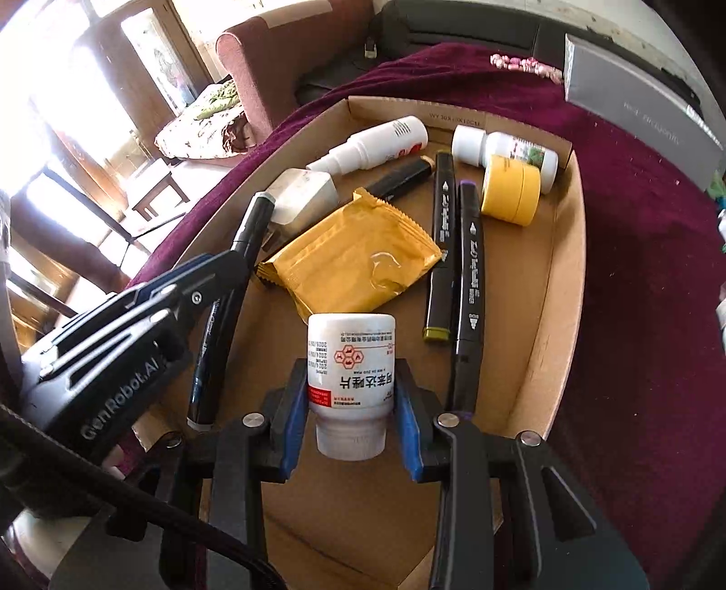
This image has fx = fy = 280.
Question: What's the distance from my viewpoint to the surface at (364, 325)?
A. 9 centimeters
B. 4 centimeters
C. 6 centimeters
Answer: A.

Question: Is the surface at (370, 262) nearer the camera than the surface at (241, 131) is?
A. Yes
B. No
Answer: A.

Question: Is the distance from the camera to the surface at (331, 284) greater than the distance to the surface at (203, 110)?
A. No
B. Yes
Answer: A.

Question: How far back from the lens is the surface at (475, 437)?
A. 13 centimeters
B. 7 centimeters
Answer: B.

